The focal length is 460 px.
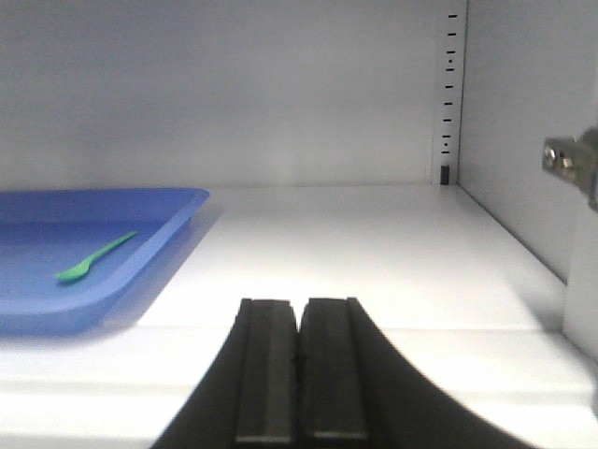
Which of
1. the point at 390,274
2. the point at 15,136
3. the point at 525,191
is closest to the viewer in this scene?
the point at 390,274

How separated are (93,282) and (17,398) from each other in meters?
0.114

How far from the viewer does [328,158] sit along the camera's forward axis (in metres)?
0.607

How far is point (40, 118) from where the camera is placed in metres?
0.626

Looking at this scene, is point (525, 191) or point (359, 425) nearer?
point (359, 425)

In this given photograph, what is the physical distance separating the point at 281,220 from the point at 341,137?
0.598 ft

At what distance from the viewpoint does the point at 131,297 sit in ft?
1.016

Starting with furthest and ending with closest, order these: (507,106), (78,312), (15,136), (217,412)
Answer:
(15,136) > (507,106) > (78,312) > (217,412)

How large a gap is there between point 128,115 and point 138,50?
8.5cm

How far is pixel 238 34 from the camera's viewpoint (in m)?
0.575

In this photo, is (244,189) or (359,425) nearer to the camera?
(359,425)

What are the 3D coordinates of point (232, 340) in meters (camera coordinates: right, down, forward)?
(-0.014, 0.029, 0.101)

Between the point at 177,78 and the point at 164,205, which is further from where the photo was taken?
the point at 177,78

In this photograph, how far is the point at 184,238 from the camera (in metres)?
0.426

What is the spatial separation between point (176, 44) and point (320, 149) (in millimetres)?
224

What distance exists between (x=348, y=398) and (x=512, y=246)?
13.11 inches

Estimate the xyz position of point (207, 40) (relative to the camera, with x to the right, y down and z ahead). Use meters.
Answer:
(-0.112, -0.211, 0.580)

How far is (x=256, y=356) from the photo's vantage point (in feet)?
0.317

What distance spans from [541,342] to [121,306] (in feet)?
0.810

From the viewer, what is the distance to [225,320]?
27.9 cm

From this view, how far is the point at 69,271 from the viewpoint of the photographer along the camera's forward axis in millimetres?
336

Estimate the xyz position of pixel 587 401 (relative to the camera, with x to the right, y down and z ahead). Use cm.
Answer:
(12.6, 8.4, 20.2)

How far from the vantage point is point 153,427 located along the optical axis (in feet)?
0.664
